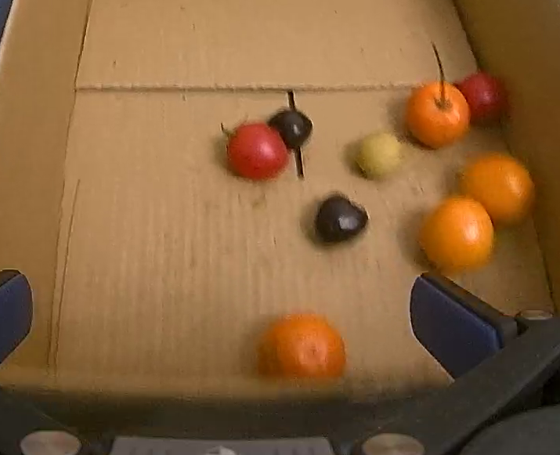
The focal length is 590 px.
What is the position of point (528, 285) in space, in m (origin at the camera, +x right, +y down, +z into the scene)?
(0.138, 0.036, 0.303)

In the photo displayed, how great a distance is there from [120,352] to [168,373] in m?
0.026

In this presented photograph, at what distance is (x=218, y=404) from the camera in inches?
6.98

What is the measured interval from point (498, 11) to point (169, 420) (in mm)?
305

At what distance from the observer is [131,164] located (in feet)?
1.049

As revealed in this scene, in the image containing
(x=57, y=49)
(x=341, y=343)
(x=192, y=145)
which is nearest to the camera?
(x=341, y=343)

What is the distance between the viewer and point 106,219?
30.3cm

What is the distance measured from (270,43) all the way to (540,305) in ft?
0.766

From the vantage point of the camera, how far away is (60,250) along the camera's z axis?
29.1 centimetres

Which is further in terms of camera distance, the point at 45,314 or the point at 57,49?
the point at 57,49

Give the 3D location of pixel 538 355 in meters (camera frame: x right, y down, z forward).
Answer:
(0.042, 0.022, 0.086)

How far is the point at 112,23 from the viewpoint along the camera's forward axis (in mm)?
360

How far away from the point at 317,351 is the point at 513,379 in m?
0.180

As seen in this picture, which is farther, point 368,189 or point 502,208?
point 368,189

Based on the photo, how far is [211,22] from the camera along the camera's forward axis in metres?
0.369

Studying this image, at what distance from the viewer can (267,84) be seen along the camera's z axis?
13.87 inches

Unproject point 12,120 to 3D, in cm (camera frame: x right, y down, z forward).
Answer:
(-11.7, -4.4, 23.2)

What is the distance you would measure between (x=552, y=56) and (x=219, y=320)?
22.5 cm

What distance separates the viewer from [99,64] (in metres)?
0.344

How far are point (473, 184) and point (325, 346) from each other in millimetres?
123

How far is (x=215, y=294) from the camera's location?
291mm

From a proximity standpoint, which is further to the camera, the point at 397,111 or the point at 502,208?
the point at 397,111

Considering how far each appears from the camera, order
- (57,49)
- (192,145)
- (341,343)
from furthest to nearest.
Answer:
(192,145)
(57,49)
(341,343)
